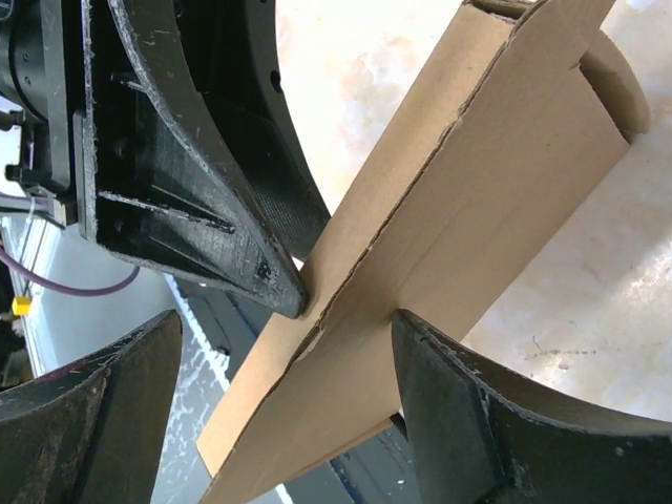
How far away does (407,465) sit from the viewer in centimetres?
27.9

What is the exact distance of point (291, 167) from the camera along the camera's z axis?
0.560ft

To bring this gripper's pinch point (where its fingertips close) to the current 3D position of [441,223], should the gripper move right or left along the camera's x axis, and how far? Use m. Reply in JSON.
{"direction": "right", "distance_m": 0.050}

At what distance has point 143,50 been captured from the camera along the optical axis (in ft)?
0.393

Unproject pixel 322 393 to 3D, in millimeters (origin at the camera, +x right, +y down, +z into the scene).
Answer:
(-5, 54, 174)

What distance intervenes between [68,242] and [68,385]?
0.725 m

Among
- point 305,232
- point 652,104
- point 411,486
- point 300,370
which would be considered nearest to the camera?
point 300,370

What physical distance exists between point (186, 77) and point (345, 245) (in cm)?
7.0

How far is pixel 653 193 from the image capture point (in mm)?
208

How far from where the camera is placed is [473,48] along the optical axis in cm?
11.5

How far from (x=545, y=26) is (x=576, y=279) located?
144 mm

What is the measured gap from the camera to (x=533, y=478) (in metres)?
0.065

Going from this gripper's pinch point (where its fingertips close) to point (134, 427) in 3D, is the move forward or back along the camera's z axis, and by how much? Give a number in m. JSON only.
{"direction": "back", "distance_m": 0.049}

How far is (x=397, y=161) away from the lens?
12.8 cm

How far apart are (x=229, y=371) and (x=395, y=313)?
276 millimetres

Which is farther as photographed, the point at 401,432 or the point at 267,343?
the point at 401,432

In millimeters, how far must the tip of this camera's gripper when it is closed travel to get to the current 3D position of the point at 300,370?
19

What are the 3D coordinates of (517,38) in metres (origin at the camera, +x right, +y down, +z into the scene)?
(0.042, -0.050, 0.111)

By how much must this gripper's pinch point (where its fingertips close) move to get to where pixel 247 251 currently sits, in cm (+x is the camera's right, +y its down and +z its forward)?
(-1.3, -2.2, 0.1)

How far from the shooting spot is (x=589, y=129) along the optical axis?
0.175 metres

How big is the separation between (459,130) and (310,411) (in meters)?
0.118

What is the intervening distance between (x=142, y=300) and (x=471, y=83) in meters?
0.488

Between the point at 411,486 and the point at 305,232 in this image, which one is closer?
the point at 305,232

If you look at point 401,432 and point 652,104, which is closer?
point 652,104

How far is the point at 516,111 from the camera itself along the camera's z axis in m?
0.133

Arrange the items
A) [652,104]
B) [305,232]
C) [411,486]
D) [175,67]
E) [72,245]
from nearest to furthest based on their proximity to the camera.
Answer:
1. [175,67]
2. [305,232]
3. [652,104]
4. [411,486]
5. [72,245]

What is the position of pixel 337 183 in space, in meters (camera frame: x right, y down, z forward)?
(0.000, -0.049, 0.329)
